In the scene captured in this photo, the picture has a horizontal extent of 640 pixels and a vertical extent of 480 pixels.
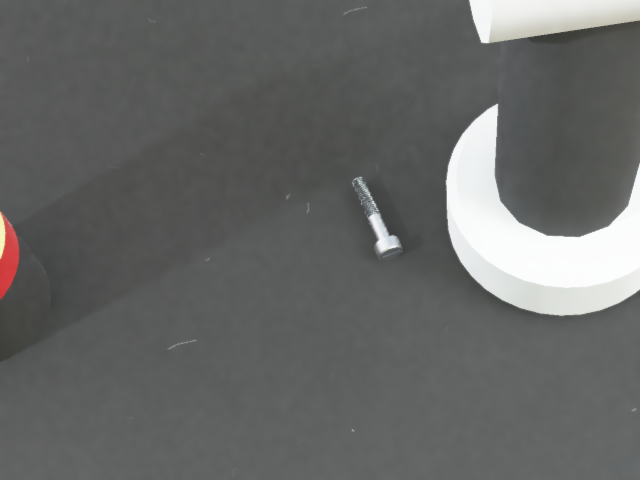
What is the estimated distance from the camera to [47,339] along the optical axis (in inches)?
18.68

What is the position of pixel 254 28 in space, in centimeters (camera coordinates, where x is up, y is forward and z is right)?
(10.6, 54.3, -3.3)

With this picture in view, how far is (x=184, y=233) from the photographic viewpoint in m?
0.492

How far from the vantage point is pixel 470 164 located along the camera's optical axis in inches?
17.73

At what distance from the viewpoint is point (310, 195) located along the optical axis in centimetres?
49.3

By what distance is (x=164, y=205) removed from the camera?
50.0 cm

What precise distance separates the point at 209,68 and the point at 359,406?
0.628ft

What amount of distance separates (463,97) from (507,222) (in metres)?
0.095

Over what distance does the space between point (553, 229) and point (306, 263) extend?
112 mm

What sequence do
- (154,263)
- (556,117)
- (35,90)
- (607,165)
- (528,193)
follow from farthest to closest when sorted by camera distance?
(35,90) > (154,263) > (528,193) > (607,165) > (556,117)

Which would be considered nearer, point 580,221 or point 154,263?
point 580,221

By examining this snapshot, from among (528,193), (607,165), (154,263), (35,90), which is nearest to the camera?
(607,165)

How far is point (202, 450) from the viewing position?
1.451ft

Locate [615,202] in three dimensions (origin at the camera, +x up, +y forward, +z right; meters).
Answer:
(0.014, 0.414, 0.113)

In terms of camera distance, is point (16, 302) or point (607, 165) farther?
point (16, 302)

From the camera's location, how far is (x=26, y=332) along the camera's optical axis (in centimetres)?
46.9

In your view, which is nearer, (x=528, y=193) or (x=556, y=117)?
(x=556, y=117)

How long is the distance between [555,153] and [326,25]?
0.194 m

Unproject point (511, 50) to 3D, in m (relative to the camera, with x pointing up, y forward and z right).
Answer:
(0.062, 0.352, 0.062)

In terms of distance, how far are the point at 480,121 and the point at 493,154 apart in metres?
0.018

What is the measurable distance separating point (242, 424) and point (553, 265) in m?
0.142

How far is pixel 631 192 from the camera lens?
0.423 meters

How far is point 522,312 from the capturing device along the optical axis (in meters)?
0.454
